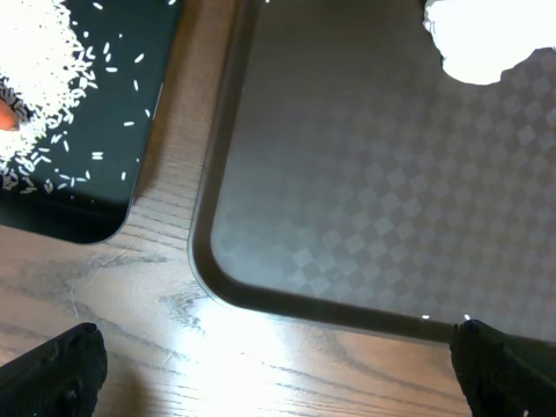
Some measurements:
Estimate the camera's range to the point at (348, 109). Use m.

0.262 m

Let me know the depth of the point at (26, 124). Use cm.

23.9 cm

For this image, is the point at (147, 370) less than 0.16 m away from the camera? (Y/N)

N

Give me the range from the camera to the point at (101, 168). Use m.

0.249 m

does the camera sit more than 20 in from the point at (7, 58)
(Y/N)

N

